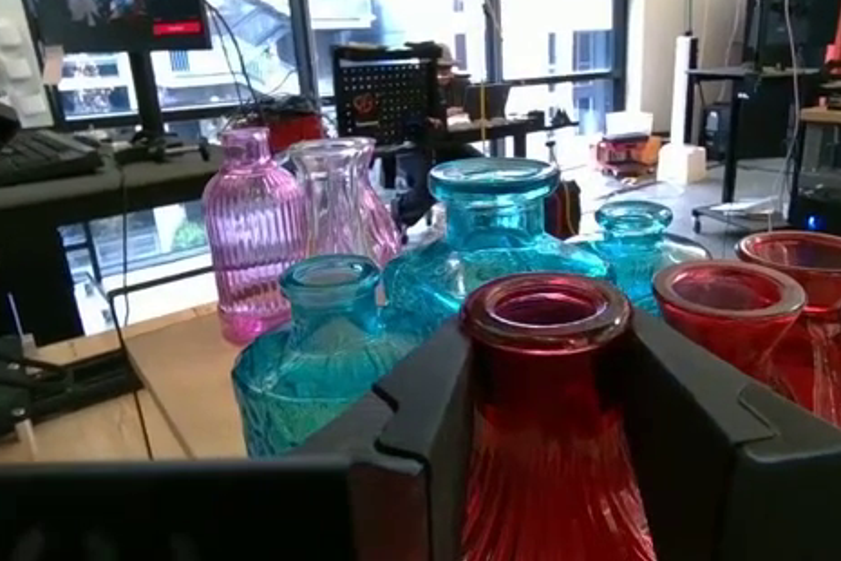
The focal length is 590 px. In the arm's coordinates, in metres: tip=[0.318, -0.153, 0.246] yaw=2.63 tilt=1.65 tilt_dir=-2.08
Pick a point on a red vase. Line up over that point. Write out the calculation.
Red vase: at (554, 493)
Spot straight below the gripper: (548, 338)
Error right in the picture ~ -0.001 m
Error up in the picture ~ -0.019 m
Picture right, in the arm's axes = (cos(yaw), sin(yaw)) = (cos(2.63), sin(2.63)) = (-0.872, 0.490)
Picture up, in the arm's axes = (-sin(yaw), cos(yaw)) = (-0.490, -0.872)
Move = error right * picture right + error up * picture up = -0.001 * (-0.872, 0.490) + (-0.019) * (-0.490, -0.872) = (0.010, 0.016) m
New position = tip + move = (0.318, -0.153) + (0.010, 0.016) = (0.328, -0.137) m
Distance to move = sqrt(0.010**2 + 0.016**2) = 0.019 m
Already lined up (within 0.02 m)? 0.019 < 0.02, so yes
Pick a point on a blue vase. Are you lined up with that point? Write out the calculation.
Blue vase: at (311, 364)
Spot straight below the gripper: (548, 338)
Error right in the picture ~ -0.063 m
Error up in the picture ~ 0.052 m (measured in the arm's xy plane; from this camera angle, the point appears below the landing spot)
Picture right, in the arm's axes = (cos(yaw), sin(yaw)) = (cos(2.63), sin(2.63)) = (-0.872, 0.490)
Picture up, in the arm's axes = (-sin(yaw), cos(yaw)) = (-0.490, -0.872)
Move = error right * picture right + error up * picture up = -0.063 * (-0.872, 0.490) + 0.052 * (-0.490, -0.872) = (0.029, -0.076) m
New position = tip + move = (0.318, -0.153) + (0.029, -0.076) = (0.347, -0.229) m
Distance to move = sqrt(0.029**2 + (-0.076)**2) = 0.081 m
Lined up (within 0.02 m)? 0.081 >= 0.02, so no
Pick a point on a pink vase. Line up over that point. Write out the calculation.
Pink vase: at (252, 198)
Spot straight below the gripper: (548, 338)
Error right in the picture ~ -0.155 m
Error up in the picture ~ 0.241 m
Picture right, in the arm's axes = (cos(yaw), sin(yaw)) = (cos(2.63), sin(2.63)) = (-0.872, 0.490)
Picture up, in the arm's axes = (-sin(yaw), cos(yaw)) = (-0.490, -0.872)
Move = error right * picture right + error up * picture up = -0.155 * (-0.872, 0.490) + 0.241 * (-0.490, -0.872) = (0.017, -0.286) m
New position = tip + move = (0.318, -0.153) + (0.017, -0.286) = (0.335, -0.439) m
Distance to move = sqrt(0.017**2 + (-0.286)**2) = 0.287 m
Already lined up (within 0.02 m)? 0.287 >= 0.02, so no
